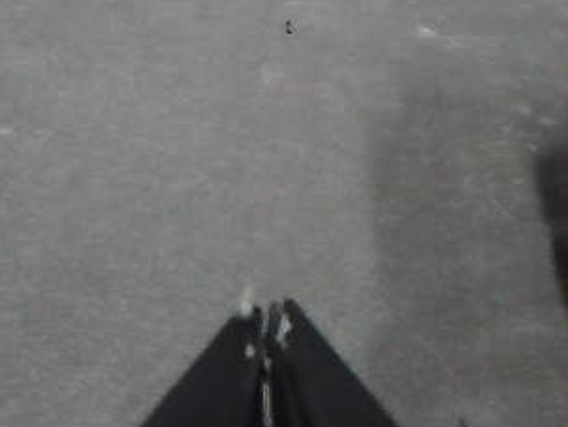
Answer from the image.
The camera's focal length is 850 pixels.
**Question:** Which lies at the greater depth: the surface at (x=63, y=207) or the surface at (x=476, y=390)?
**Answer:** the surface at (x=63, y=207)

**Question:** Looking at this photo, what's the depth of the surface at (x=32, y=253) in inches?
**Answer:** approx. 12 inches

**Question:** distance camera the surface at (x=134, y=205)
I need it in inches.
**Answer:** approx. 13 inches

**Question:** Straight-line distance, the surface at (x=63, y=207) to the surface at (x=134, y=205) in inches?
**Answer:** approx. 1 inch

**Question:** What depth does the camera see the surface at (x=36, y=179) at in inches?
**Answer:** approx. 13 inches

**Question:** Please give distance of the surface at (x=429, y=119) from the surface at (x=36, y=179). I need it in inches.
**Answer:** approx. 7 inches

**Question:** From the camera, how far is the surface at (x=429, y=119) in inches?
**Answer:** approx. 15 inches

